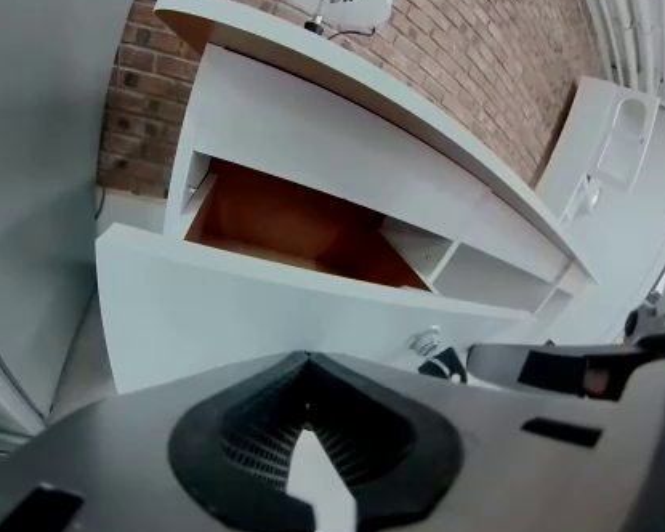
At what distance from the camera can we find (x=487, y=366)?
5.62 inches

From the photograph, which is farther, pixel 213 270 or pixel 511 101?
pixel 511 101

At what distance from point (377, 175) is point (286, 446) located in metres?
0.204

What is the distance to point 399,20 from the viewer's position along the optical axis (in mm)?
537

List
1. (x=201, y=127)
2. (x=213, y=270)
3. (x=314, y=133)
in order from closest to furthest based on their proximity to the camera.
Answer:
(x=213, y=270), (x=201, y=127), (x=314, y=133)

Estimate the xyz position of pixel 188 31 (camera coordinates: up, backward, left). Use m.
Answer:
(0.141, -0.090, 0.085)

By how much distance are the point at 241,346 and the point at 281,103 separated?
6.34 inches

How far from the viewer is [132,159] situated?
0.506 metres

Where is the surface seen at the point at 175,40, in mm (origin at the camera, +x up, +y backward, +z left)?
(558, -372, 385)

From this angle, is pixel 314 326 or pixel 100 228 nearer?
pixel 314 326

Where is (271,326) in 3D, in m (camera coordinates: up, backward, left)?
(-0.027, -0.104, 0.026)

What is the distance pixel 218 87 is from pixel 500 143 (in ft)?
4.711

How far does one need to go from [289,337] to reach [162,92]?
71.6 centimetres

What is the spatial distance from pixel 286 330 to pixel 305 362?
0.054 ft

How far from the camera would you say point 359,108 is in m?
0.165

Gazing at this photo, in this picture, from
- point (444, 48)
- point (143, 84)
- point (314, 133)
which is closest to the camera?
point (314, 133)

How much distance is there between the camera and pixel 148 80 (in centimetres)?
40.3

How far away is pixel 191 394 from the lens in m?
0.063

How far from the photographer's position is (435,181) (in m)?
0.229

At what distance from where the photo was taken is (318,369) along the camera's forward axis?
102 mm

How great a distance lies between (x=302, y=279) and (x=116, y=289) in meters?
0.078

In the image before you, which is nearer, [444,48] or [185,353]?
[185,353]

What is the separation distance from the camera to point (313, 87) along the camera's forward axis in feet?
0.481
